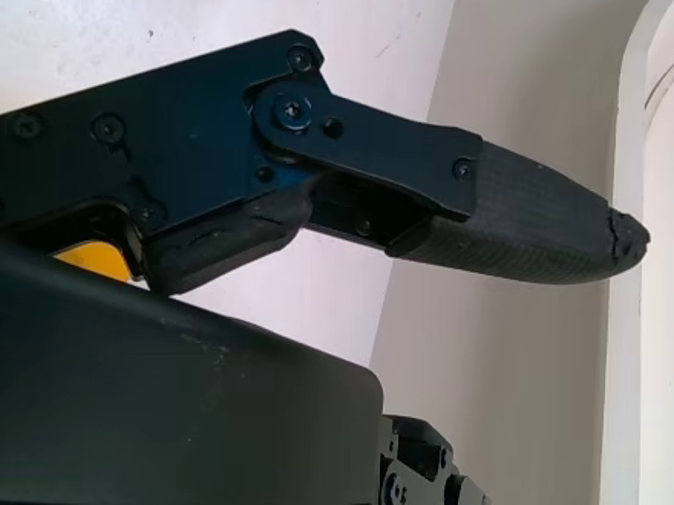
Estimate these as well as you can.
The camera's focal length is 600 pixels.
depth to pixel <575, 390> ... 63.1 centimetres
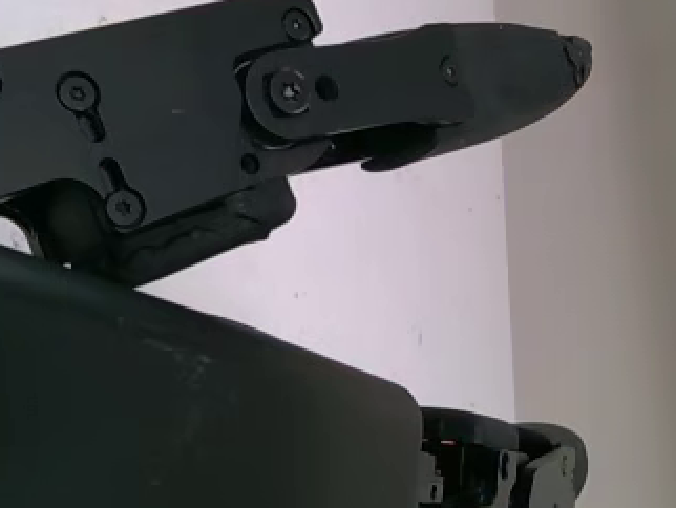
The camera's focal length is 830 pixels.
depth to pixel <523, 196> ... 76.1 centimetres
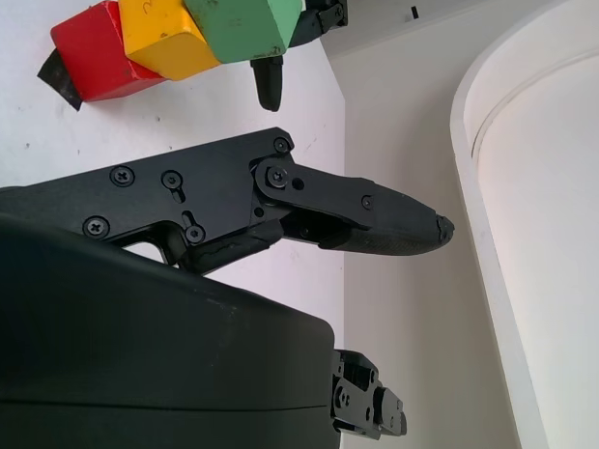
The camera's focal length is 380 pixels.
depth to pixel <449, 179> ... 72.8 centimetres
